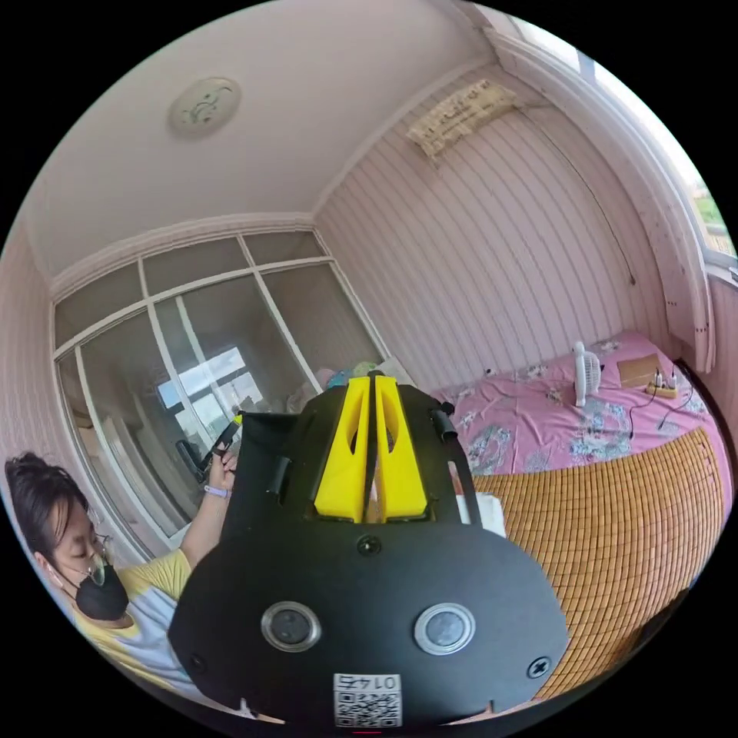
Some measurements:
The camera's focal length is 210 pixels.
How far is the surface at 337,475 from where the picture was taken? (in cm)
6.6 cm.
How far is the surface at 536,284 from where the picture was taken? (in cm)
109.7 cm.
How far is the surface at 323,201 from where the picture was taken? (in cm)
187.1 cm.
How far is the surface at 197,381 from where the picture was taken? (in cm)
127.9 cm.
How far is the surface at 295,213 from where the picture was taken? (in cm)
192.2 cm.
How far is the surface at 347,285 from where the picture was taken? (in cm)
212.7 cm.
